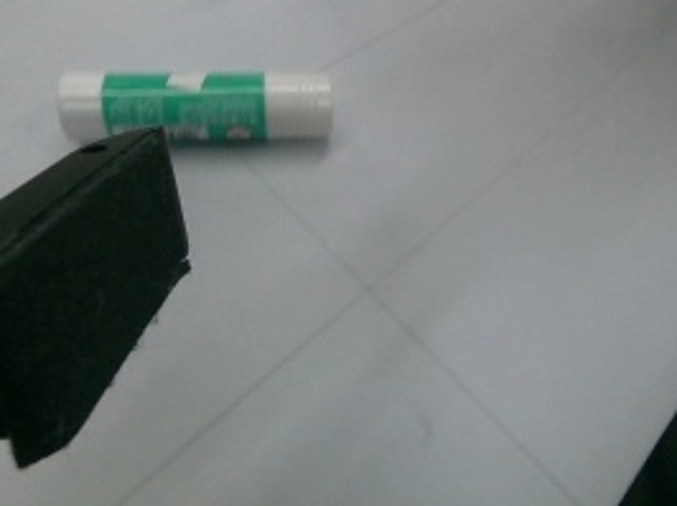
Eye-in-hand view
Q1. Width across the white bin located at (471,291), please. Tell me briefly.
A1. I don't see any white bin in this image.

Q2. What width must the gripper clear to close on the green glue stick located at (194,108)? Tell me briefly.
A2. Probably around 2.5 cm.

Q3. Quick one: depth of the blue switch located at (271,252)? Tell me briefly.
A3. This photo doesn't show any blue switch.

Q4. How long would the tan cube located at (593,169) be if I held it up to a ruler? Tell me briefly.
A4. This image doesn't seem to have a tan cube in it.

